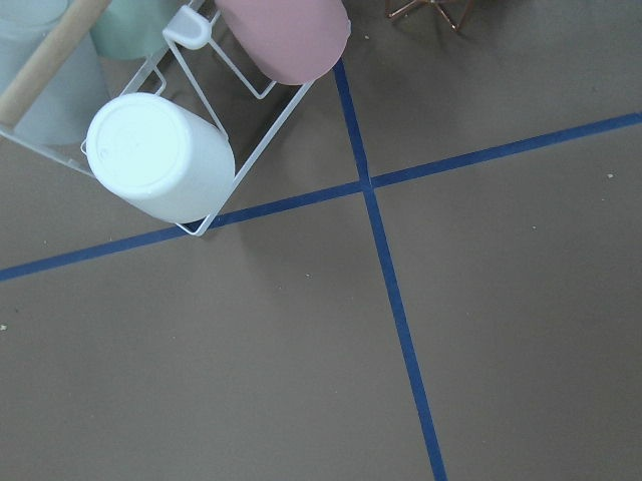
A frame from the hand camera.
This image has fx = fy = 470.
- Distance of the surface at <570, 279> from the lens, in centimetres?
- 38.3 cm
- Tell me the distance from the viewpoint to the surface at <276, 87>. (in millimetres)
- 412 mm
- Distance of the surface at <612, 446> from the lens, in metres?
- 0.370 m
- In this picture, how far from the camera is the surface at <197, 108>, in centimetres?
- 41.7 cm
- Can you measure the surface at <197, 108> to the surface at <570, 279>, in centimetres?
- 35.1 cm
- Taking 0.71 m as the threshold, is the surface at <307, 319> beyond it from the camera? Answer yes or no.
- no
